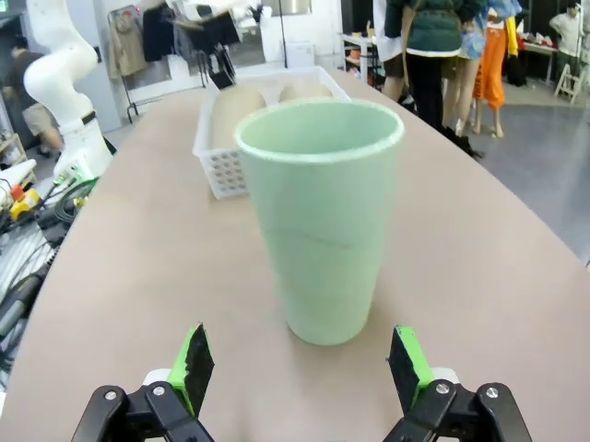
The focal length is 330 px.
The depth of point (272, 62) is 3593 mm.
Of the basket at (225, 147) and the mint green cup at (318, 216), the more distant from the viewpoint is the basket.
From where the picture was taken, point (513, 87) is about 3706 mm away.
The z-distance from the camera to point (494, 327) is 234 mm.
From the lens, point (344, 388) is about 214 mm away.
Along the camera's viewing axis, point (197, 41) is 456 mm out.
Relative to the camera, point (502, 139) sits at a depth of 2405 mm.
